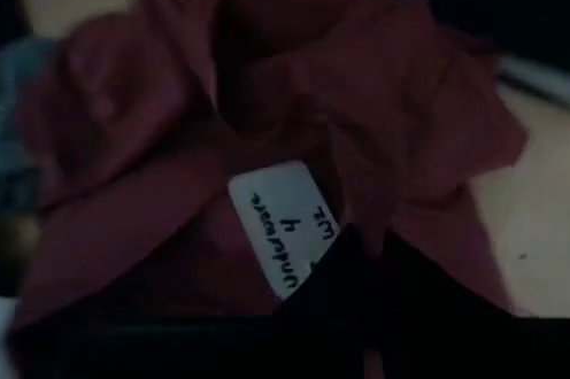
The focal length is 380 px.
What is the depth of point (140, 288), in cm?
13.5
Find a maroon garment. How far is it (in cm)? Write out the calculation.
Pixel: (267, 64)
Opposite edges: (29, 149), (519, 127)
Size in the image = √((519 − 29)² + (149 − 127)²) = 490 px
True size ≈ 18.7 cm
Distance from the camera = focal length × true size ÷ size in the image = 380 × 18.7 ÷ 490 = 14.5 cm
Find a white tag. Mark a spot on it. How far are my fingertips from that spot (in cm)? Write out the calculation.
Where the fingertips would meet: pixel (367, 237), depth ≈ 10.9 cm
White tag: pixel (285, 216), depth ≈ 13.3 cm
Ahead = object depth − fingertip depth = 13.3 − 10.9 = 2.4 cm
Right of the fingertips ≈ -2.7 cm
Down from the fingertips ≈ -0.3 cm
Total distance = √(ahead² + right² + down²) = √(2.4² + (-2.7)² + (-0.3)²) = 3.6 cm
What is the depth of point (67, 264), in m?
0.137
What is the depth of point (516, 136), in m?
0.132
